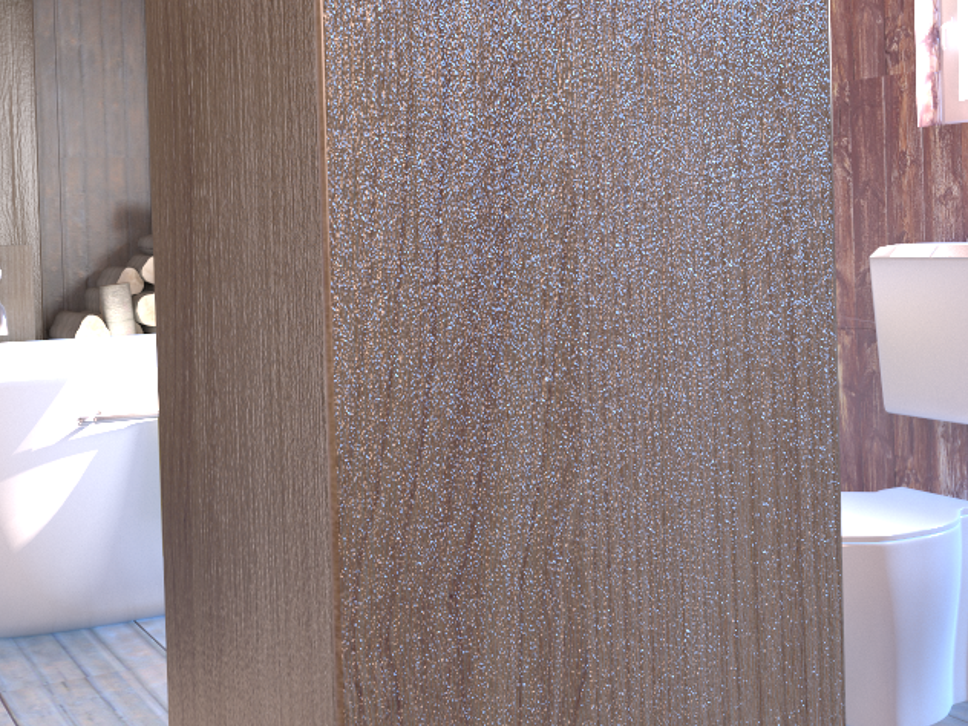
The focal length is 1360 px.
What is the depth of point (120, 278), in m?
5.615
